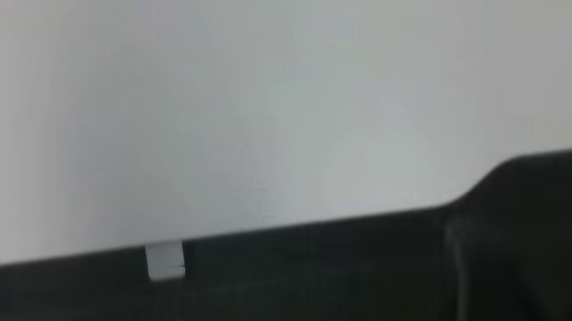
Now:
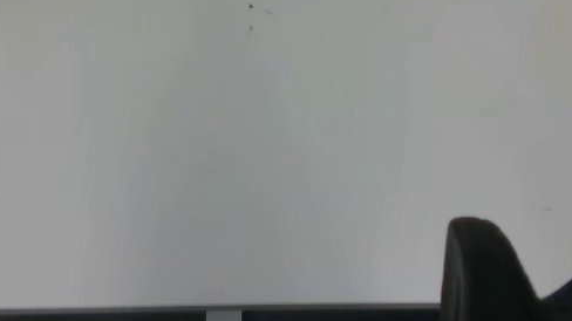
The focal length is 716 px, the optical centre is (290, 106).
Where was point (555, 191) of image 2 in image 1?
[463, 81]
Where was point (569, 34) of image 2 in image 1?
out of view
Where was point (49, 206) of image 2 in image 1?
out of view
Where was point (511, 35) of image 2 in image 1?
out of view
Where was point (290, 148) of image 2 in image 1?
[187, 62]
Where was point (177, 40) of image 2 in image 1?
out of view
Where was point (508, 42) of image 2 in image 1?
out of view
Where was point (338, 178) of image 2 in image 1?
[241, 91]
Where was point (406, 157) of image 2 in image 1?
[311, 60]
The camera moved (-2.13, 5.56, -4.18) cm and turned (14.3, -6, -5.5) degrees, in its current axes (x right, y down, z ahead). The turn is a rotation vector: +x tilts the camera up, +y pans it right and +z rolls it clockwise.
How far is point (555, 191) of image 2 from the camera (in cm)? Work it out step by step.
Same point in image 1: (463, 81)
Lens distortion: small
Without the rotation = (463, 81) rotated by (-14.3, 6, 5.5) degrees = (544, 286)
Shift in y = 286 − 191 = 95 px
Pixels from centre = 286 − 106 = 180 px
Depth = (focal length × move down − pixels from centre × move ahead) / shift = (716 × 5.56 − 180 × (-4.18)) / 95 = (3980.96 − (-752.4)) / 95 = 4733.36 / 95 = 49.8 cm
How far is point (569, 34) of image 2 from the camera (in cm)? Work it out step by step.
Same point in image 1: out of view, so can't triangulate
Estimated depth ≈ 55.6 cm
